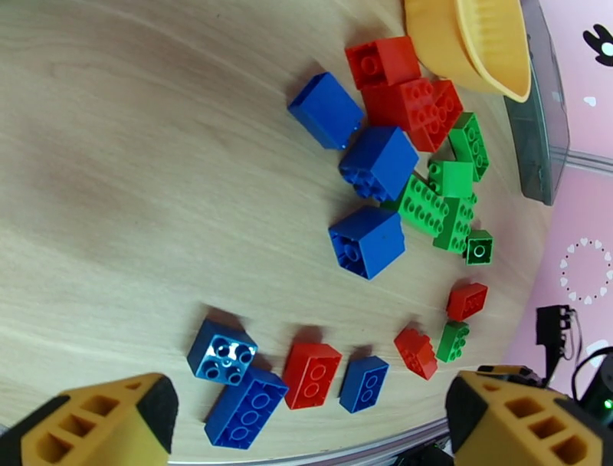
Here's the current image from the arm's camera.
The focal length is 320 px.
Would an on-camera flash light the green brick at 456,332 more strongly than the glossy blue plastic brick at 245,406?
No
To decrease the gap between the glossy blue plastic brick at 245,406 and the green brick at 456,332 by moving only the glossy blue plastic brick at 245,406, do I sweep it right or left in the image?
Right
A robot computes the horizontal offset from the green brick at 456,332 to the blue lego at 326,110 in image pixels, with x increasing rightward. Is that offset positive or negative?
Negative
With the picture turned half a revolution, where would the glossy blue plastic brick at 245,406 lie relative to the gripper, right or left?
Right
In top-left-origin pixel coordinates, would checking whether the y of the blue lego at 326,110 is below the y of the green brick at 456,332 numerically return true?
Yes
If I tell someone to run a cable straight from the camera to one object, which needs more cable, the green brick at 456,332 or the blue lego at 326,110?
The green brick
